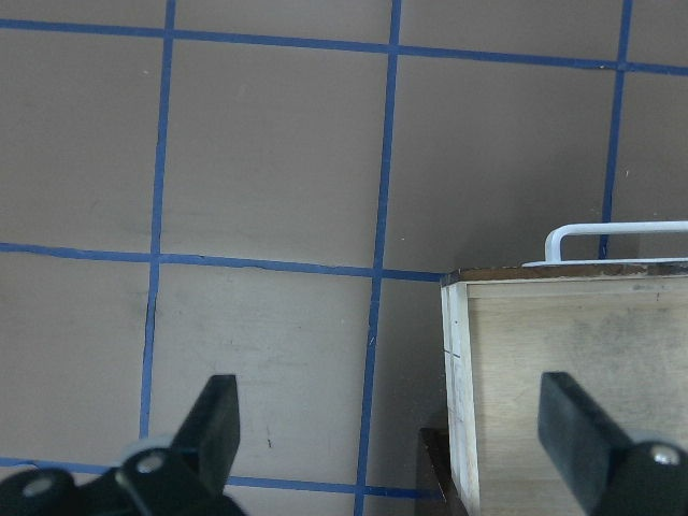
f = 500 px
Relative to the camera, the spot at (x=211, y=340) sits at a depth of 53.8 centimeters.
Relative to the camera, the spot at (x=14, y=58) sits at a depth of 53.0 centimeters.
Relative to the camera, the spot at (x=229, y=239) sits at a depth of 53.6 centimeters.
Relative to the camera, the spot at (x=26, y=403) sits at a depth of 53.9 centimeters.
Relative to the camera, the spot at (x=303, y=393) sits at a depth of 54.0 centimeters.
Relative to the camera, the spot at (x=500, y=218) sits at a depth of 53.7 centimeters.
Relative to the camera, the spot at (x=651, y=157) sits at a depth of 53.6 centimeters.
